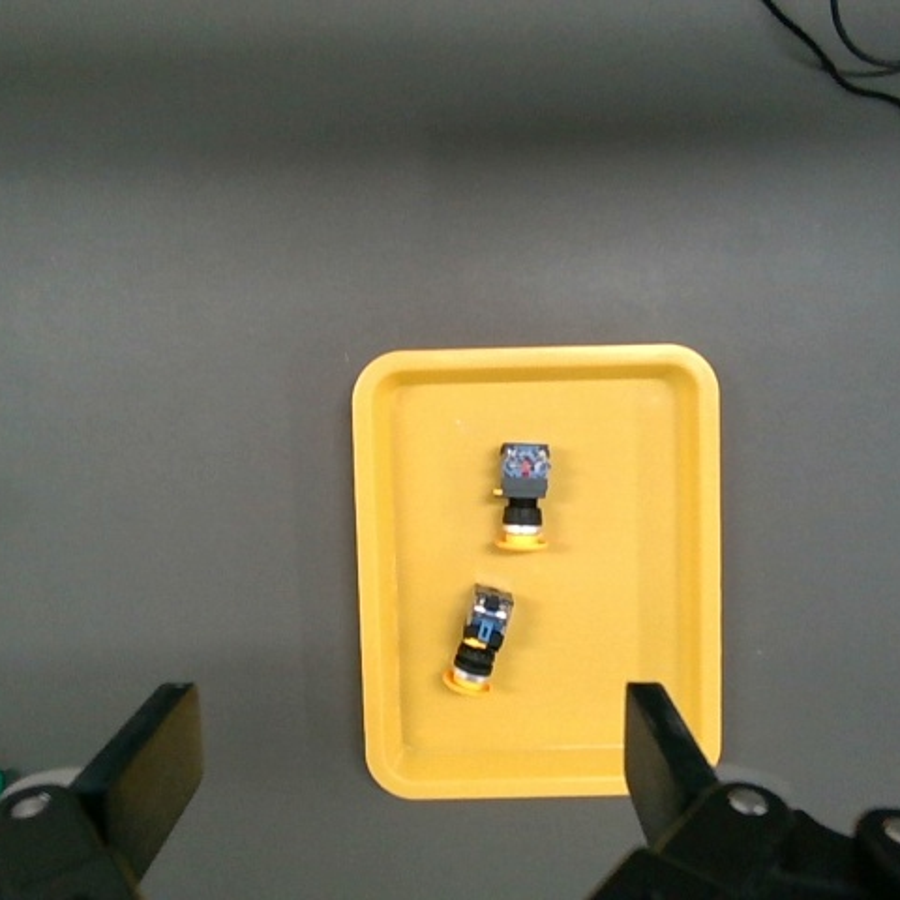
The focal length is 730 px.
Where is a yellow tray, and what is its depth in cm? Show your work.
Location: (617, 604)
Edges: (534, 350), (544, 796)
Size in pixels = √((544 − 534)² + (796 − 350)²) = 446 px
Actual size ≈ 33.6 cm
Depth = focal length × actual size / size in pixels = 730 × 33.6 / 446 = 55.0 cm
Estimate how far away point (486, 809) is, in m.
0.575
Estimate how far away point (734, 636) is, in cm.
56.4
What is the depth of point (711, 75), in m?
0.544
